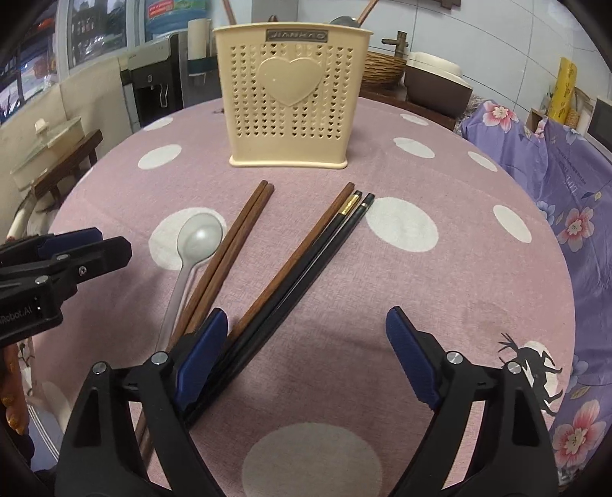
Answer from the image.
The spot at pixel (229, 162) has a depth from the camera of 25.0 cm.
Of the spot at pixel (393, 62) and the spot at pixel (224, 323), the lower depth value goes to the spot at pixel (224, 323).
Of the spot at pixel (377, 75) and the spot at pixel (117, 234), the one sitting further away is the spot at pixel (377, 75).
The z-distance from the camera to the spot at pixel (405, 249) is 17.5 cm.
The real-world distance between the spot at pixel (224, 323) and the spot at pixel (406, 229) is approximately 16.1 cm.
